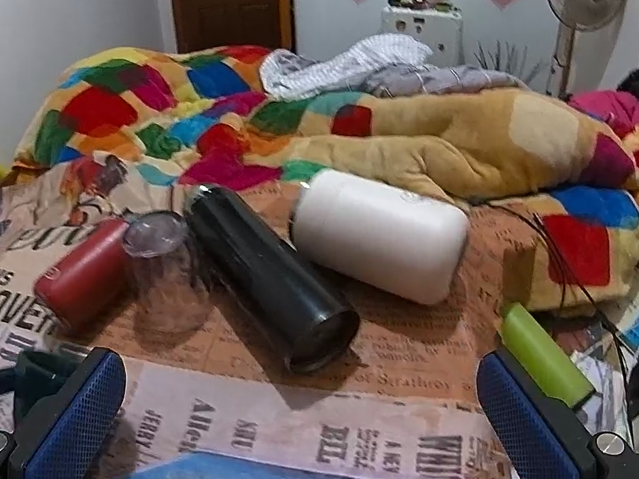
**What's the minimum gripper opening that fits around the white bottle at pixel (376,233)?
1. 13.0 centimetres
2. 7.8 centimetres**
2. 7.8 centimetres

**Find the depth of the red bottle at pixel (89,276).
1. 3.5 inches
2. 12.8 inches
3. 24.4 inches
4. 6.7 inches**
2. 12.8 inches

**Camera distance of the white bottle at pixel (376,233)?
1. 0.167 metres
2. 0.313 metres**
2. 0.313 metres

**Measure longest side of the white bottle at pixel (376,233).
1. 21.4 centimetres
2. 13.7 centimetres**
2. 13.7 centimetres

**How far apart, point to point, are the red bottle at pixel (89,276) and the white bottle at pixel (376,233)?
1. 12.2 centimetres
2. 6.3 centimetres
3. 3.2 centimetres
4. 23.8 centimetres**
4. 23.8 centimetres

